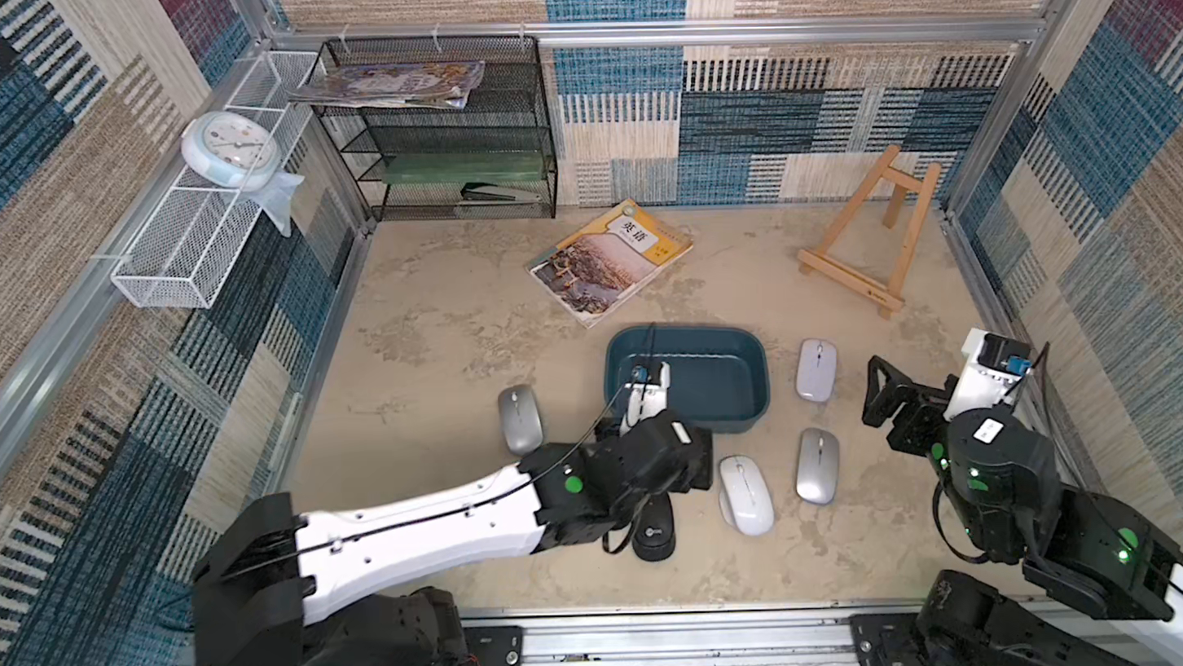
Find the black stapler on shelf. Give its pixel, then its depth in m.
(472, 191), 1.108 m
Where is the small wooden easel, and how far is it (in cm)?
(836, 272), 106.5 cm
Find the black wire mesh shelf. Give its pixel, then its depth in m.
(490, 157), 1.138 m
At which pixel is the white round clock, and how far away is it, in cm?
(239, 152), 76.6 cm
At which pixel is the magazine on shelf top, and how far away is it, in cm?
(442, 84), 88.7 cm
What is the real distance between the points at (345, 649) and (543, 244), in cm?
75.5
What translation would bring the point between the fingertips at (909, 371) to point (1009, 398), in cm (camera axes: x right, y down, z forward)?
3.0, 0.2, -13.5
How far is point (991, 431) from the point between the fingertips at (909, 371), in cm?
20.1
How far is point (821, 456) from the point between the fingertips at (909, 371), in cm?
25.5
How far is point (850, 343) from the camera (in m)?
1.028
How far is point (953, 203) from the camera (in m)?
1.236
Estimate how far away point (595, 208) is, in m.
1.247
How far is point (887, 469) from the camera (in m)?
0.897
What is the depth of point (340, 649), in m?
0.508
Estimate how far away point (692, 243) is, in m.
1.142
